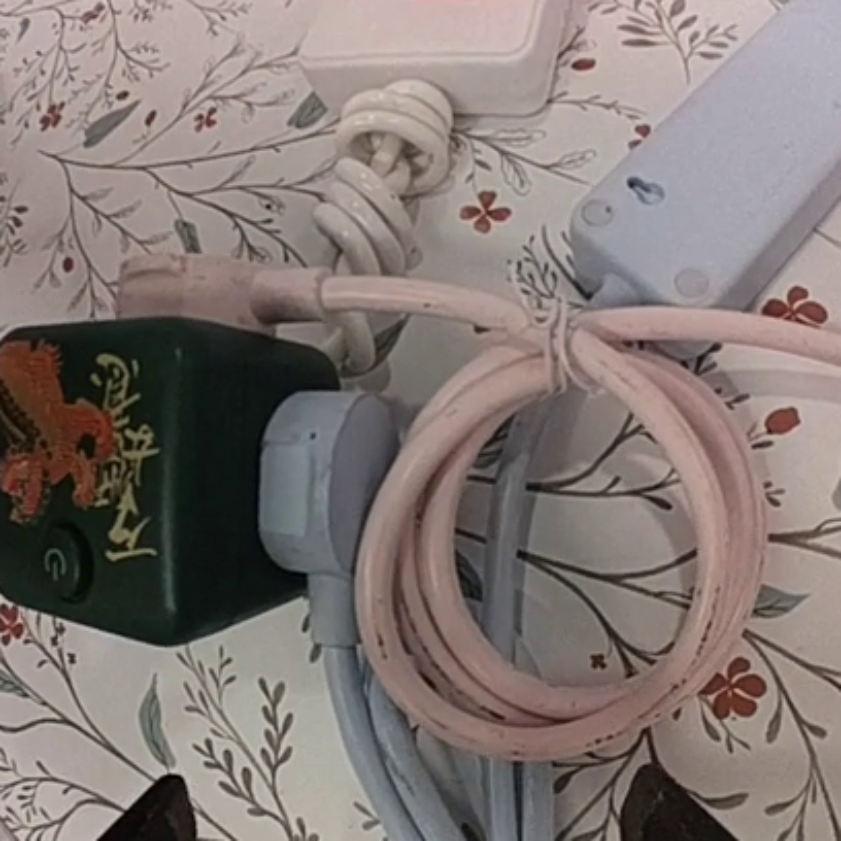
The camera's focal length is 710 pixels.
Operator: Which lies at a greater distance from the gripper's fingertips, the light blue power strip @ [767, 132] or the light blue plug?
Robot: the light blue power strip
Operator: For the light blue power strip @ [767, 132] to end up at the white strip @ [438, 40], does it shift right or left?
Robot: left
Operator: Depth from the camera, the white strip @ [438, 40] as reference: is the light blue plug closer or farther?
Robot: closer
